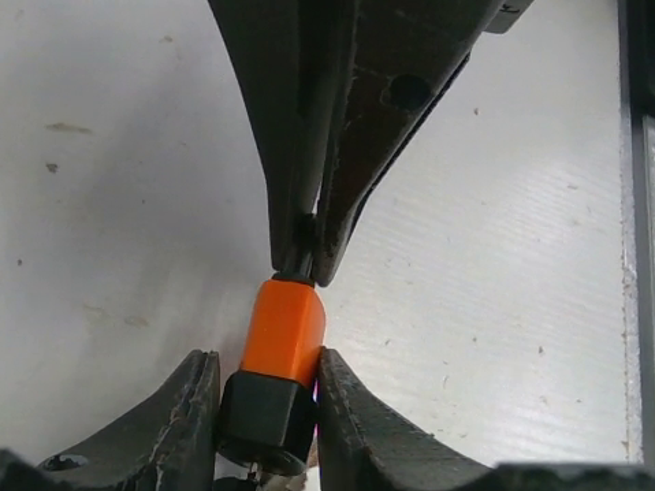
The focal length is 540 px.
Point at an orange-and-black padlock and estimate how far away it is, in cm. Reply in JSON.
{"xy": [285, 327], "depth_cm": 12.9}
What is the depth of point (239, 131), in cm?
20.3
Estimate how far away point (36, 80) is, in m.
0.19
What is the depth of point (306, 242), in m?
0.15
